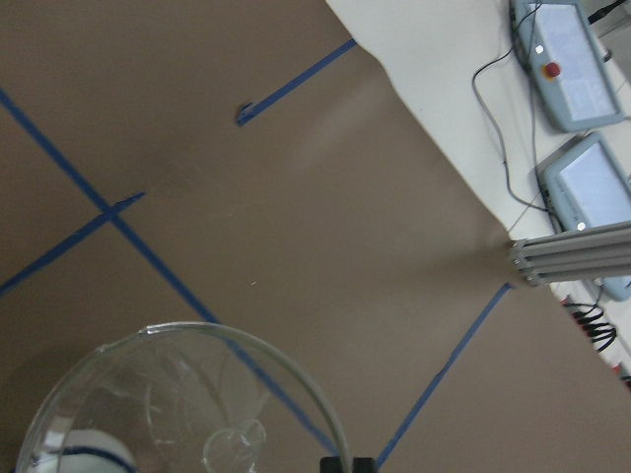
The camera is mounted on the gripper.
Quick sanity check: the spot at (163, 25) more than 100cm out from the camera? Answer yes or no.
=> no
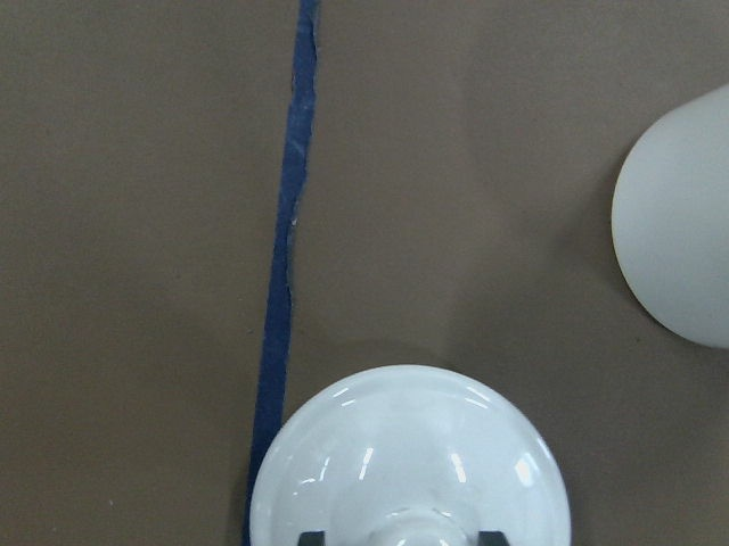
Quick sanity check: the spot at (439, 204) more than 15cm out from the camera? Answer yes or no.
=> yes
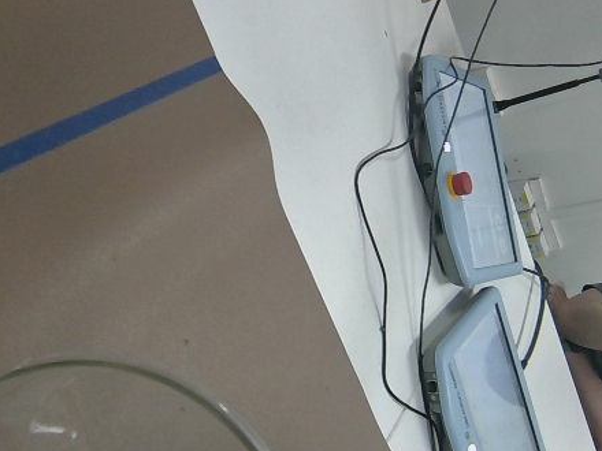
Quick sanity check: the spot at (569, 435) more than 90cm out from the camera? Answer yes or no.
=> yes
